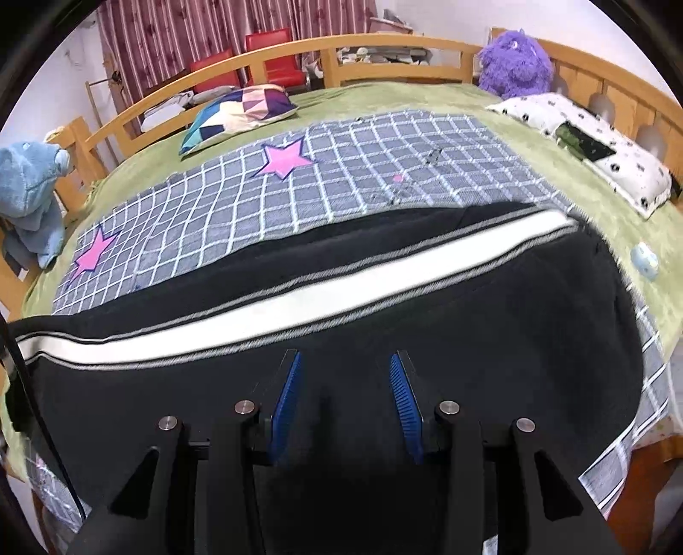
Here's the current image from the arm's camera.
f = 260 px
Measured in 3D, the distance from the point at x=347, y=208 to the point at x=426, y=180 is 127 mm.
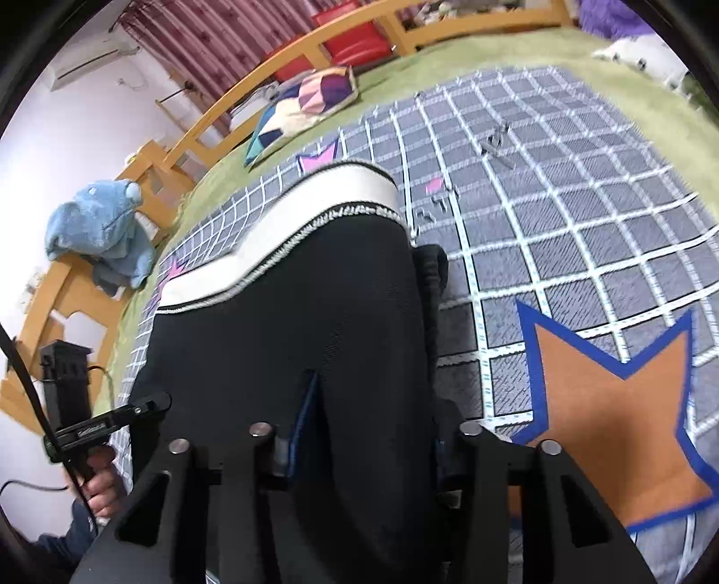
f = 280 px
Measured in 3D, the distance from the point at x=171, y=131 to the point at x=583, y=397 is 2576 mm.
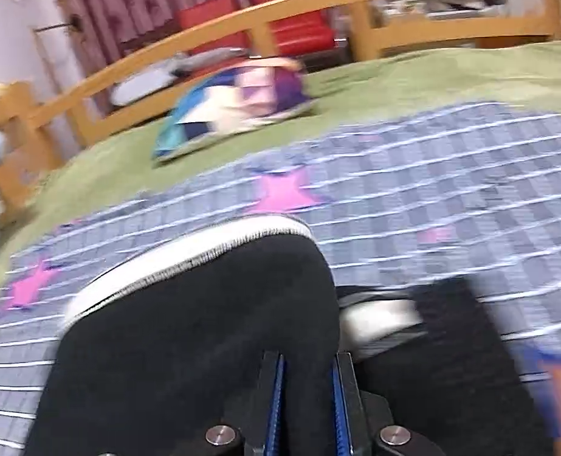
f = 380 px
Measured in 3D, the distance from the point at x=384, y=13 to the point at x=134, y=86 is 1351 mm.
